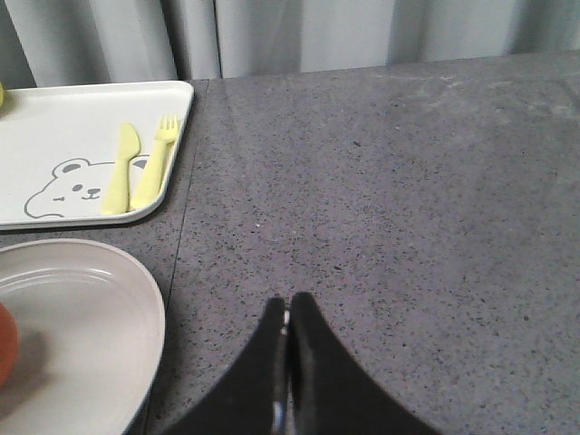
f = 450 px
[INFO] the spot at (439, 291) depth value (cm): 31.5
